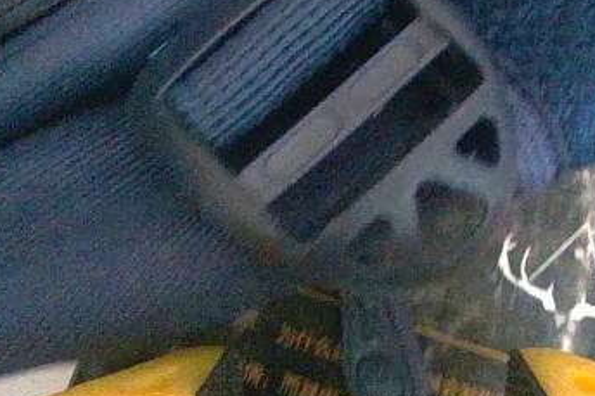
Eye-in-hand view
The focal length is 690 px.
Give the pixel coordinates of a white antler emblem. (x=569, y=275)
